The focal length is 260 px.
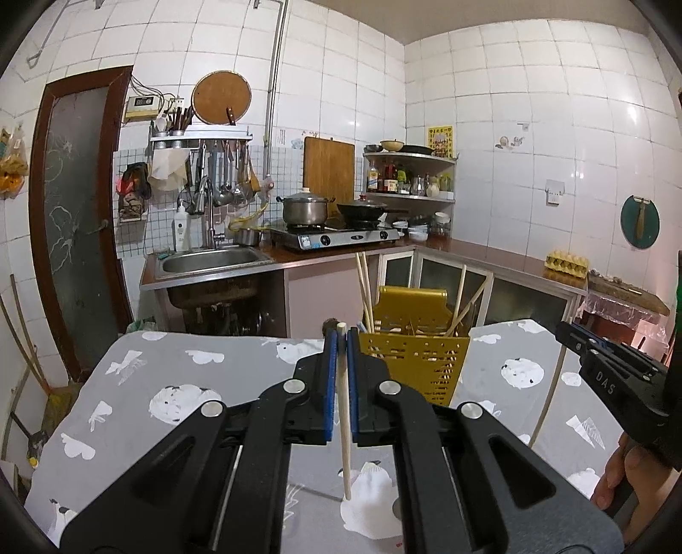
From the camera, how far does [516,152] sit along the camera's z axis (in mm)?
1447

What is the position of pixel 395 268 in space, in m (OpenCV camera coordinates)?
(0.336, -0.020, 1.596)

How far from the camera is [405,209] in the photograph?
2.197 meters

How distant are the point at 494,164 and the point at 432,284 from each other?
1.051m

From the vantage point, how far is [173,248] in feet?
4.147

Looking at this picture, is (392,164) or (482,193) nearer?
(482,193)

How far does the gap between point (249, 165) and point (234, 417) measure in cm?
156.4

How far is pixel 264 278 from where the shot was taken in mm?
1230

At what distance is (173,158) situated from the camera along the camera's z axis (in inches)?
40.39

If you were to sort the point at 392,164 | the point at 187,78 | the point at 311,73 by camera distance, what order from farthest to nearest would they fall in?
the point at 392,164 → the point at 311,73 → the point at 187,78

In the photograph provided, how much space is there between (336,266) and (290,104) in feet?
3.731

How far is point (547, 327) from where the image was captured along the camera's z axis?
41.39 inches

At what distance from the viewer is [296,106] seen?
1.502 m

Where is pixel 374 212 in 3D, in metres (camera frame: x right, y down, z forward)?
(0.203, -0.355, 1.564)

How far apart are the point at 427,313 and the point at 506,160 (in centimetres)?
179.7

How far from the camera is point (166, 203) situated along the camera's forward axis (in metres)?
1.187

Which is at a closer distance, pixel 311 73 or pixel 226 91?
pixel 226 91

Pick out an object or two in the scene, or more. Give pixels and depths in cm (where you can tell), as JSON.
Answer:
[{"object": "wok", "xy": [362, 212], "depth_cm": 155.4}, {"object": "yellow perforated utensil basket", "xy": [411, 362], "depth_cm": 33.1}, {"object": "pale chopstick", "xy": [344, 426]}, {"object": "steel sink", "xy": [213, 260], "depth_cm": 110.8}, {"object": "egg tray", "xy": [567, 262], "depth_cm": 109.8}]
